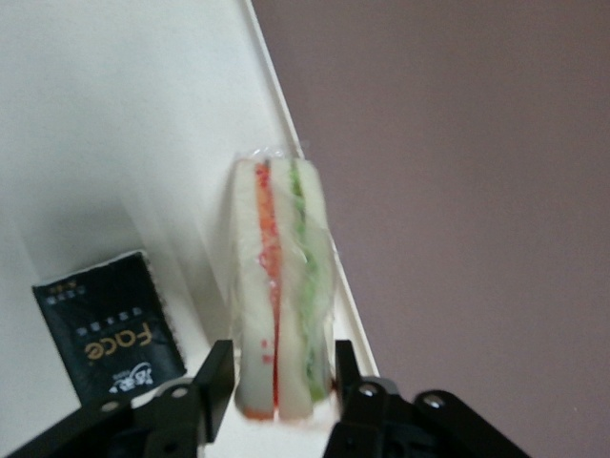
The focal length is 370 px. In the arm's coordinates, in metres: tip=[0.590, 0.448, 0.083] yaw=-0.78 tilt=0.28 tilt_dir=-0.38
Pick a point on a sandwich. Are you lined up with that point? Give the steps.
Sandwich: at (282, 286)
Spot straight below the gripper: (286, 355)
Offset right in the image: about 0.002 m
Offset up in the image: about 0.027 m
Image right, in the arm's axes = (cos(yaw), sin(yaw)) = (cos(-0.78), sin(-0.78)) = (0.711, -0.703)
Image up, in the arm's axes = (-sin(yaw), cos(yaw)) = (0.703, 0.711)
Move = offset right * image right + offset up * image up = 0.002 * (0.711, -0.703) + 0.027 * (0.703, 0.711) = (0.020, 0.018) m
Target = tip + move = (0.590, 0.448) + (0.020, 0.018) = (0.610, 0.466) m
Distance to move = sqrt(0.020^2 + 0.018^2) = 0.027 m
Lined up (within 0.02 m)? 0.027 >= 0.02, so no
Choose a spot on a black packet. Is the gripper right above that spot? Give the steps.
Black packet: at (110, 340)
Spot straight below the gripper: (286, 355)
Offset right in the image: about -0.082 m
Offset up in the image: about -0.004 m
Image right, in the arm's axes = (cos(yaw), sin(yaw)) = (cos(-0.78), sin(-0.78)) = (0.711, -0.703)
Image up, in the arm's axes = (-sin(yaw), cos(yaw)) = (0.703, 0.711)
Move = offset right * image right + offset up * image up = -0.082 * (0.711, -0.703) + (-0.004) * (0.703, 0.711) = (-0.061, 0.055) m
Target = tip + move = (0.590, 0.448) + (-0.061, 0.055) = (0.529, 0.503) m
Distance to move = sqrt((-0.061)^2 + 0.055^2) = 0.082 m
Lined up (within 0.02 m)? 0.082 >= 0.02, so no
